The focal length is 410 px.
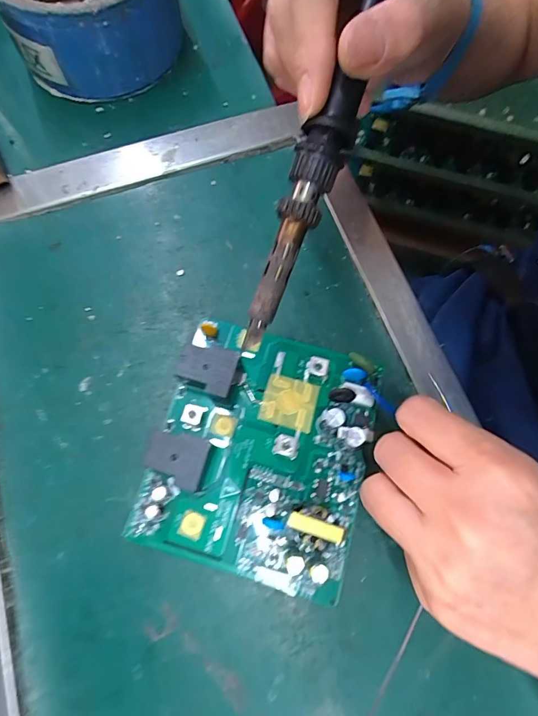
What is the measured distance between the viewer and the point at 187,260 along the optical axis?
26.3 centimetres

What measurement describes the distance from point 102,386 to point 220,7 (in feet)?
1.070

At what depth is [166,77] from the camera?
11.88 inches

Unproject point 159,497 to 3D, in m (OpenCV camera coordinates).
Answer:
(-0.056, 0.071, 0.205)

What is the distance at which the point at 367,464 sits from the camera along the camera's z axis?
0.731 ft

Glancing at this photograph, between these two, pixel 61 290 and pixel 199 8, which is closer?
pixel 61 290

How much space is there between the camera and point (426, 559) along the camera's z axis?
0.150 metres

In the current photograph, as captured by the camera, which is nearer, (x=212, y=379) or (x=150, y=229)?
(x=212, y=379)

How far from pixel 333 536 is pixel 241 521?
0.163ft

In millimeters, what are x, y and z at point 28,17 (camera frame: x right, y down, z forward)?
(-147, -207, 242)

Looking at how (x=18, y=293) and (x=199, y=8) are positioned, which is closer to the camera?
(x=18, y=293)

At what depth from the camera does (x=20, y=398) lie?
0.772ft

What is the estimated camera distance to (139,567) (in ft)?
0.683

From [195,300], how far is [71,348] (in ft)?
0.267

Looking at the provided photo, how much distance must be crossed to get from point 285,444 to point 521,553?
112 mm

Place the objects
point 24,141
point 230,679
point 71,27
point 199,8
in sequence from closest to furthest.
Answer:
1. point 230,679
2. point 71,27
3. point 24,141
4. point 199,8

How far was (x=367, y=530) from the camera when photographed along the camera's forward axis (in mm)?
218

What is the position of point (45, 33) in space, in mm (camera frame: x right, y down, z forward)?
(-140, -203, 249)

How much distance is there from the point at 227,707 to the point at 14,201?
31.9 cm

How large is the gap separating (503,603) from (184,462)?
0.140 meters

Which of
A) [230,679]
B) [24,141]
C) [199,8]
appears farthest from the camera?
[199,8]

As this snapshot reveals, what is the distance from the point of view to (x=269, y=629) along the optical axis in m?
0.201

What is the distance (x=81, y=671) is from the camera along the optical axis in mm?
194
